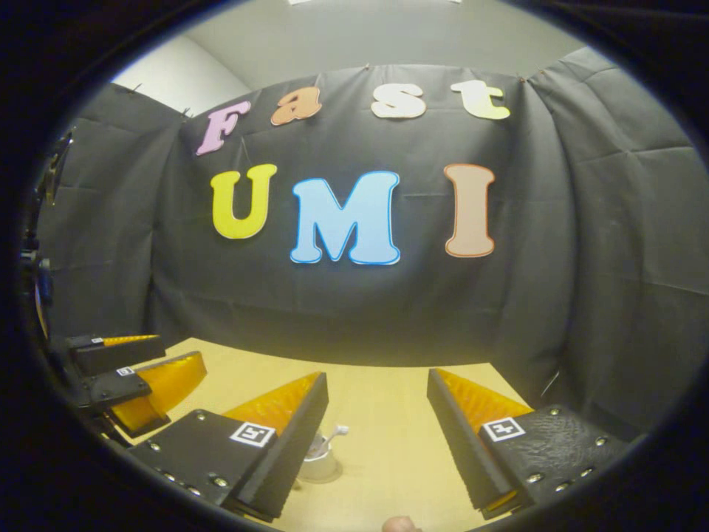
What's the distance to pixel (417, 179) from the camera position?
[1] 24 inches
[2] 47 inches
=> 1
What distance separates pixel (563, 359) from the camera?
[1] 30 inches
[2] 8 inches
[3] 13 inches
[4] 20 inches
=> 4
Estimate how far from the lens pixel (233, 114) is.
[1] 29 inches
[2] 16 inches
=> 1
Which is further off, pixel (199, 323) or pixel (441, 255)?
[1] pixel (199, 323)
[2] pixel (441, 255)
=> 1
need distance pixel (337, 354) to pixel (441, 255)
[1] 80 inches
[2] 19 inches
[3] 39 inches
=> 2
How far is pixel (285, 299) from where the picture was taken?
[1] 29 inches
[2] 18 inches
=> 1
